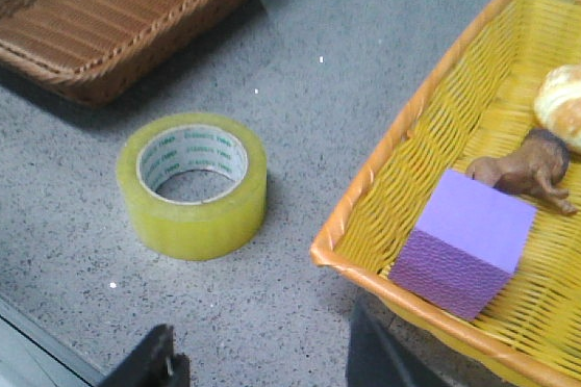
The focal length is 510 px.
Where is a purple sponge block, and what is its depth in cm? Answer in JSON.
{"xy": [460, 253], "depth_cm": 29.9}
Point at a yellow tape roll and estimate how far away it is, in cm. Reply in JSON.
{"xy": [178, 144], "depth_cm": 40.8}
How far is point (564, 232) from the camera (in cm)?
38.7
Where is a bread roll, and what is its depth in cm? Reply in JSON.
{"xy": [562, 105], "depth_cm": 41.8}
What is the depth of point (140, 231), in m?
0.38
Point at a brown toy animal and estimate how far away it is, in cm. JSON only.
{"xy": [534, 168], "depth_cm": 38.8}
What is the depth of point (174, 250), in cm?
37.1
